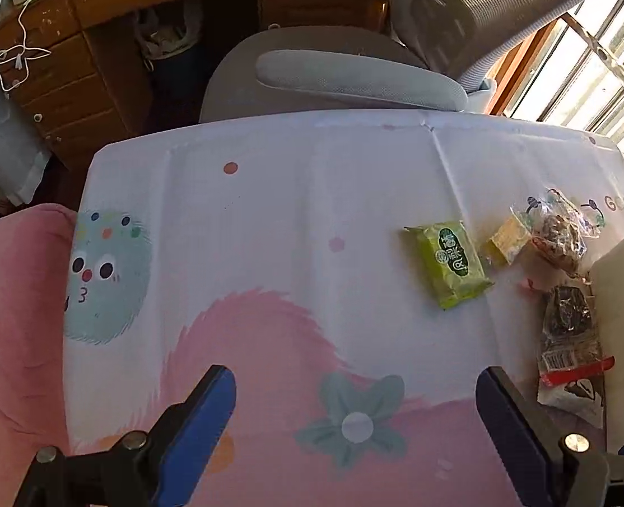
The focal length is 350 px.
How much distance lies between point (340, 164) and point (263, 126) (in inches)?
3.29

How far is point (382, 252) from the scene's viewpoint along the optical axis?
0.254 meters

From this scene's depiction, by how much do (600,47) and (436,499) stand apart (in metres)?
0.733

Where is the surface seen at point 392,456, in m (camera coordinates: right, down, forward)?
(0.051, 0.134, 0.194)

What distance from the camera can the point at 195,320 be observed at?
0.232m

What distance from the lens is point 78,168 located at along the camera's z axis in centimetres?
111.6

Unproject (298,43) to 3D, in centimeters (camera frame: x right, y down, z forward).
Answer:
(-4.4, -47.8, 68.1)

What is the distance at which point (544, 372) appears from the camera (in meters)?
0.198

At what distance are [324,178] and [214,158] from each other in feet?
0.326

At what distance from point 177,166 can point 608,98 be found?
0.688 meters

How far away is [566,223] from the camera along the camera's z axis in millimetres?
236

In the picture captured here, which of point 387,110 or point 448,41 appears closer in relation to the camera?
point 387,110

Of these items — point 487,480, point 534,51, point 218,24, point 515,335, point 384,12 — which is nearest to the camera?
point 487,480

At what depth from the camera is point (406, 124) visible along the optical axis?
0.311m

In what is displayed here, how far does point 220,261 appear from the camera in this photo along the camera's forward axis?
0.250 metres

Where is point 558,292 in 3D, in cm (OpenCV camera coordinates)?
(19.4, 2.8, 22.1)

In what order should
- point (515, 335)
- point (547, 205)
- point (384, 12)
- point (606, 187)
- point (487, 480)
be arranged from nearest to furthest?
point (487, 480) < point (515, 335) < point (547, 205) < point (606, 187) < point (384, 12)

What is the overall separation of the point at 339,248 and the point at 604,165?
0.372 meters

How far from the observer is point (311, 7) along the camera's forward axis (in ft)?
2.410

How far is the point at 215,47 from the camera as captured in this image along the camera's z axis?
112.9cm

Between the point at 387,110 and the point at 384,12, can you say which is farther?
the point at 384,12

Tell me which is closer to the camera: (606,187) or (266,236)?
(266,236)

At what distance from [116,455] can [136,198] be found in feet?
0.826
